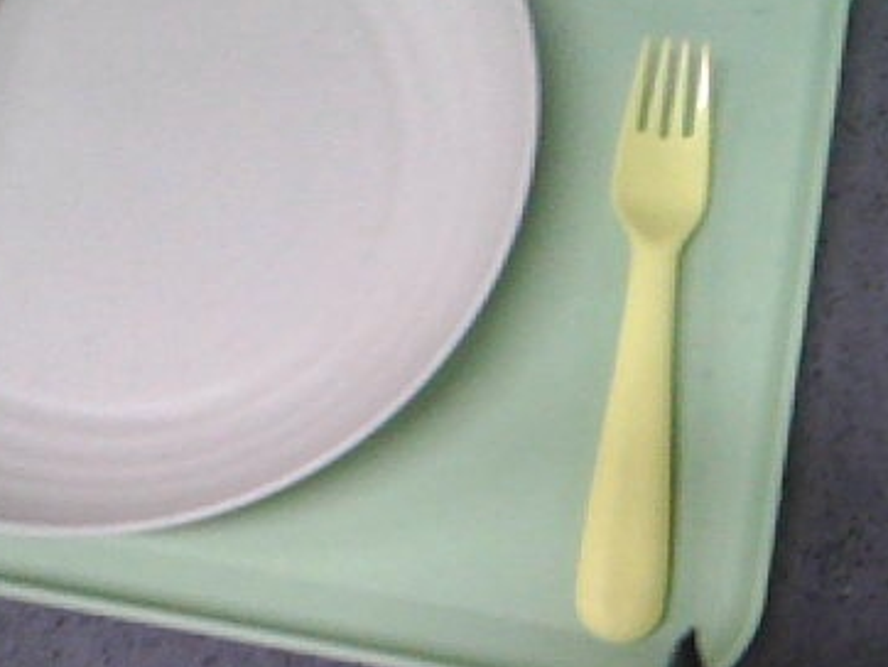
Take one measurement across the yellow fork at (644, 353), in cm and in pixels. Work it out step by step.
Physical span ~ 16.3 cm
Edges: (619, 641), (673, 43)
Apparent span = sqrt((673 - 619)**2 + (641 - 43)**2) = 600 px
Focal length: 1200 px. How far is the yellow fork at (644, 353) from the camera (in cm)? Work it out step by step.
Distance = focal length * physical span / apparent span = 1200 * 16.3 / 600 = 32.6 cm
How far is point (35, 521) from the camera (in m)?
0.286
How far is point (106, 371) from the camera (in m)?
0.322
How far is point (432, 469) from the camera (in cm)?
31.4
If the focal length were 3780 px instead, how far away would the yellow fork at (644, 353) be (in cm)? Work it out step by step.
Distance = focal length * physical span / apparent span = 3780 * 16.3 / 600 = 102.7 cm
